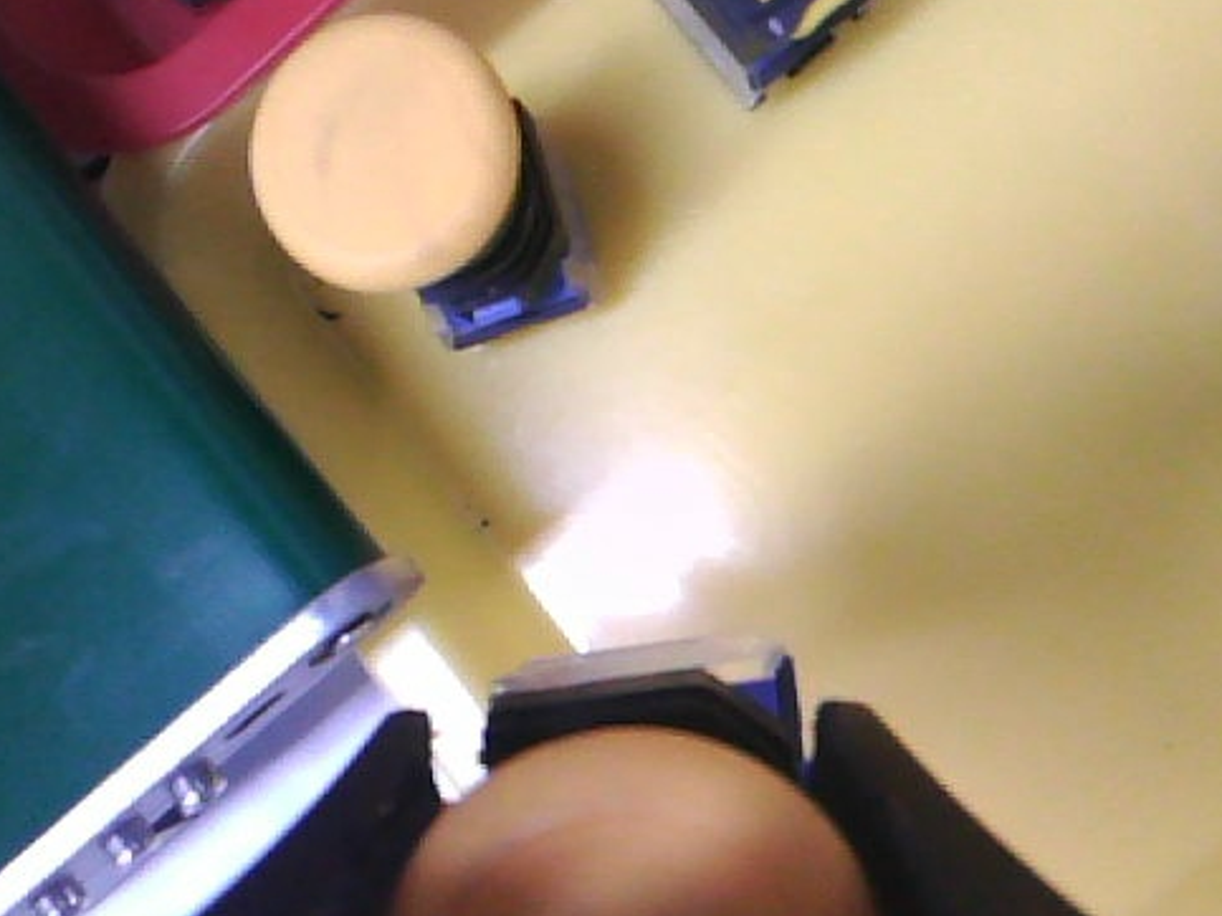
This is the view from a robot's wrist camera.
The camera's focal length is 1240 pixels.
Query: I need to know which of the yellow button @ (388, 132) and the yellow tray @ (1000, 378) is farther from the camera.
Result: That would be the yellow tray.
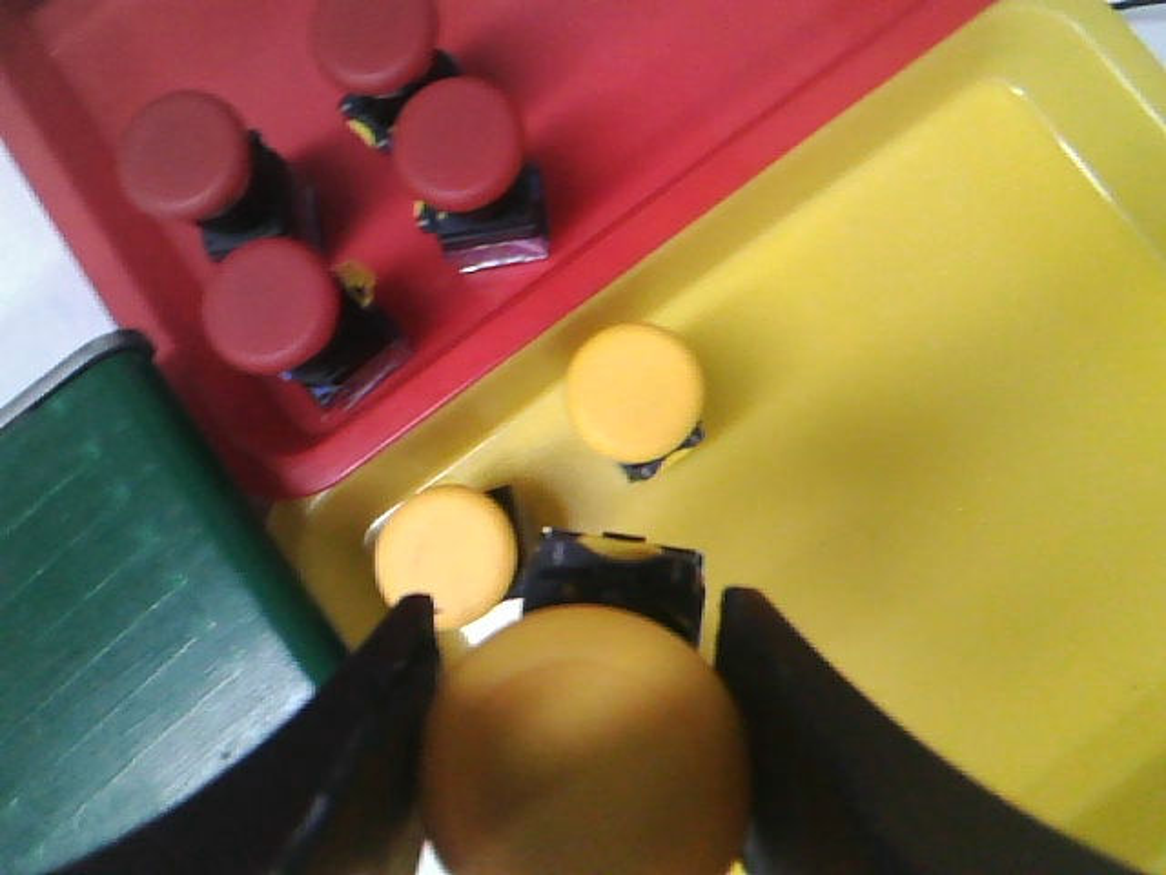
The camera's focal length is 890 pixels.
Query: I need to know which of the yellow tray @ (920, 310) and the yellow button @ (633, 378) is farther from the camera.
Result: That would be the yellow tray.
